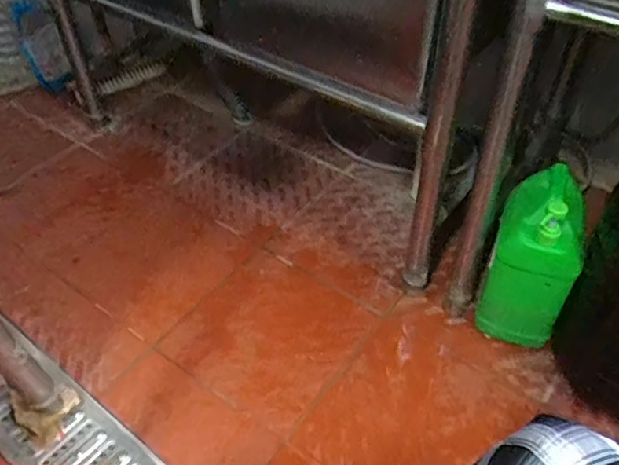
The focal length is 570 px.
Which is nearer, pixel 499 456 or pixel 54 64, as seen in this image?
pixel 499 456

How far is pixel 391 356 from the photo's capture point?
1011mm

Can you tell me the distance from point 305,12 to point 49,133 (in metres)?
0.832

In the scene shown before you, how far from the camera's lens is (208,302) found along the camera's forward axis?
1111 millimetres

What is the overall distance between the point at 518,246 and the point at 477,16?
13.73 inches

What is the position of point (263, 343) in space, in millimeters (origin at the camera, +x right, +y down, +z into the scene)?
(-84, 202, 1049)

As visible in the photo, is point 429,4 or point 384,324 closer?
point 429,4

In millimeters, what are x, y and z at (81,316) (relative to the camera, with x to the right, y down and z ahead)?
(-431, 158, 1094)

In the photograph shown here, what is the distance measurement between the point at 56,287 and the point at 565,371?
954 mm

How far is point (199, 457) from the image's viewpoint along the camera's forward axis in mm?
901

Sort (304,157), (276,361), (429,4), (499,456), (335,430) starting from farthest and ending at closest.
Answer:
(304,157) > (276,361) > (335,430) > (429,4) > (499,456)

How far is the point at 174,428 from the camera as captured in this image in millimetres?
933

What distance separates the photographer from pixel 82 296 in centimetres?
112.9

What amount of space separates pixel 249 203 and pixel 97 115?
0.516 metres

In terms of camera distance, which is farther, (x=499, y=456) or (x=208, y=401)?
(x=208, y=401)

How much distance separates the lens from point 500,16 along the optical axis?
2.227 feet

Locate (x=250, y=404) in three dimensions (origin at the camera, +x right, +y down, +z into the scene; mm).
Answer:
(-99, 288, 963)

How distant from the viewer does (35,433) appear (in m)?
0.916

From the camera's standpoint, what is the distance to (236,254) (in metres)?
1.189

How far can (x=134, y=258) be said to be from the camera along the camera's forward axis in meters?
1.188

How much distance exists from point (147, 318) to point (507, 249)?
2.149 feet

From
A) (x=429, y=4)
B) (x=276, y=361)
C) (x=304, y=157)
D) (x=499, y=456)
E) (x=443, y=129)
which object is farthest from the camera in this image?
(x=304, y=157)

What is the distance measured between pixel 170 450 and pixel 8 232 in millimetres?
607
